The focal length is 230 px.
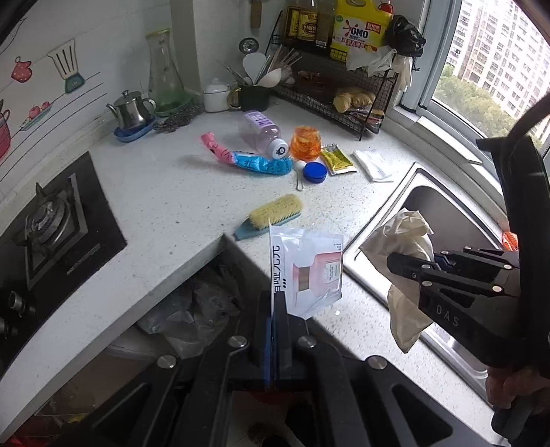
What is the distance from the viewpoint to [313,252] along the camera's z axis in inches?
6.04

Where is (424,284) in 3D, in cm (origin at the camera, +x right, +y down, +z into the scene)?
(10.1, 3.9, 12.4)

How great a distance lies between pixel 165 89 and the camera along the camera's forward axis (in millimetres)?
500

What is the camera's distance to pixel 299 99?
0.575m

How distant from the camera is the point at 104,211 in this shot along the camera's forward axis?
34.8cm

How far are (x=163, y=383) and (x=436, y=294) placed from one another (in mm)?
146

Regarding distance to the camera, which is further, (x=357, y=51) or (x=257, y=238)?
(x=357, y=51)

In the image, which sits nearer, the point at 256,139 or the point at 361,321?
the point at 361,321

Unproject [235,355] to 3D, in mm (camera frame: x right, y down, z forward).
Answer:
(-14, 47, 70)

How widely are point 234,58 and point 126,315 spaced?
692 millimetres

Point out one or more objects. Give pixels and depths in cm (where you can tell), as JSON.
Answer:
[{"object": "gas hob", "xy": [45, 229]}, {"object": "white refill pouch", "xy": [310, 272], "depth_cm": 14.9}, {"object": "bagged bin", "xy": [201, 307], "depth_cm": 81.1}, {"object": "glove", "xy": [402, 241], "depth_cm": 16.9}]

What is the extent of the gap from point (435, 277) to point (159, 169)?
1.600ft

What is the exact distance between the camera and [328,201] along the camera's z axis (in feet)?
1.296

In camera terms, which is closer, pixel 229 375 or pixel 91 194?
pixel 229 375

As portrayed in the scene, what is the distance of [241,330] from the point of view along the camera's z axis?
8.6 cm

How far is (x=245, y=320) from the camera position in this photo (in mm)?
93

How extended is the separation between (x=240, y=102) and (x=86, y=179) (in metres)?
0.448

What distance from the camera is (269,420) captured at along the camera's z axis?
732 mm
